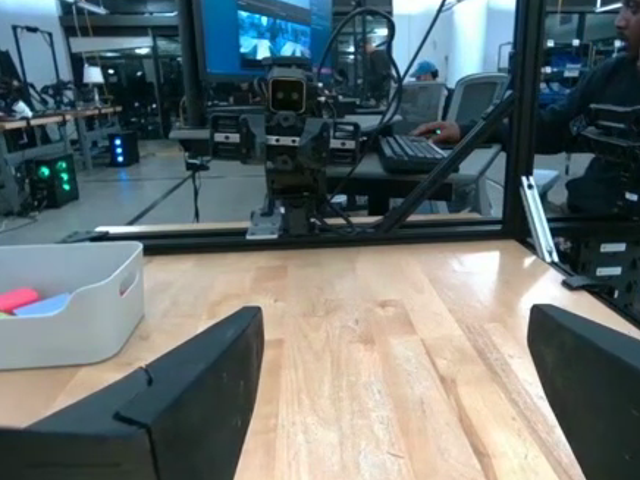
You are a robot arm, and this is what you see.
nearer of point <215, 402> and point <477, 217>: Point <215, 402>
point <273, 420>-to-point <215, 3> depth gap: 29 inches
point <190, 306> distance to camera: 23 inches
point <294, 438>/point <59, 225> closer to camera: Point <294, 438>
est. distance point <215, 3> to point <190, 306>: 32 inches
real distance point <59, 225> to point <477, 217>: 140 inches
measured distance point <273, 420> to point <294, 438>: 1 inch
